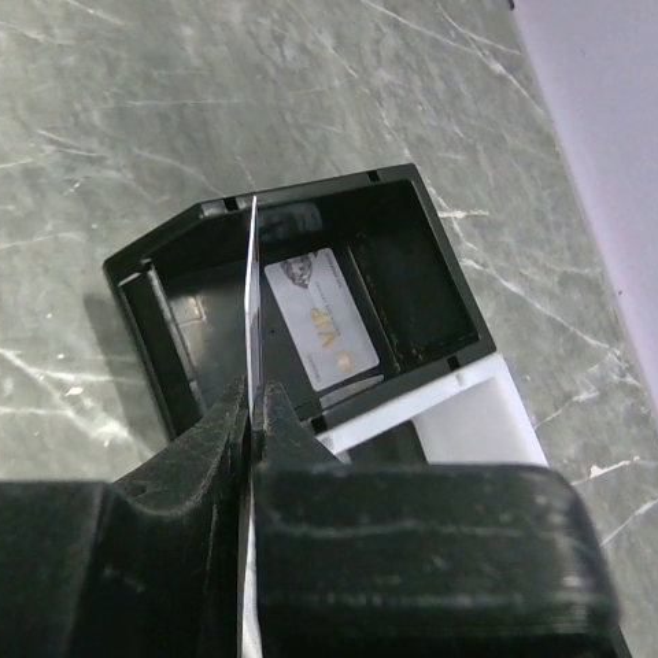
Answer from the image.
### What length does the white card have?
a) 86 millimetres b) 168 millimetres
a

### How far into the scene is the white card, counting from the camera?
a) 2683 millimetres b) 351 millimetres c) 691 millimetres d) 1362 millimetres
b

